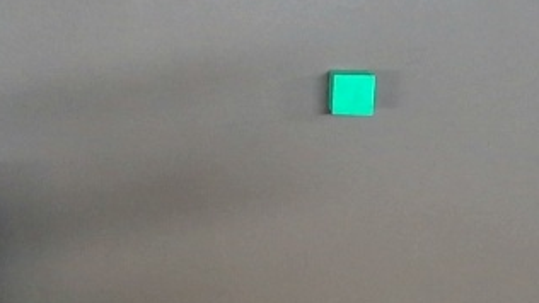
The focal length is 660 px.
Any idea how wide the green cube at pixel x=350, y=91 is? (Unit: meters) The green cube at pixel x=350, y=91: about 0.039 meters.
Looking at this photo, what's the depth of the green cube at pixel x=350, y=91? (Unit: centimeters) Roughly 56.2 centimeters.
